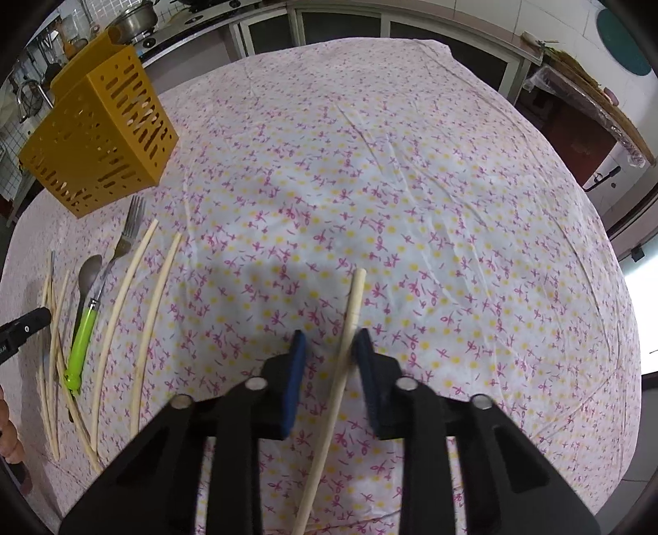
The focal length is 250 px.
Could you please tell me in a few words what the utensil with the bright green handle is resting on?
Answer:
The cloth-covered table
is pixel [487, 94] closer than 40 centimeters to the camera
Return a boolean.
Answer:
true
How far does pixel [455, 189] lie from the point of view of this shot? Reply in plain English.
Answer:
In camera coordinates, pixel [455, 189] has a depth of 15.3 centimeters.
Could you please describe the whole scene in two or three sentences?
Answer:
A round table covered with a floral cloth stands in a kitchen, with kitchen counters and white tiles behind it. Several pale wooden sticks, cutlery and a perforated yellow container are on the table. The dark jaws of a gripper reach in from the bottom, on either side of one of the sticks.
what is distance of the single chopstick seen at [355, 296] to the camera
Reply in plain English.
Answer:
From the viewpoint of this photo, the single chopstick seen at [355, 296] is 12.9 centimeters away.
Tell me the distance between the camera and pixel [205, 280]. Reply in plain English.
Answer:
The distance between the camera and pixel [205, 280] comes out to 14.3 centimeters.
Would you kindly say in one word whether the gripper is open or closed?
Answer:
Open
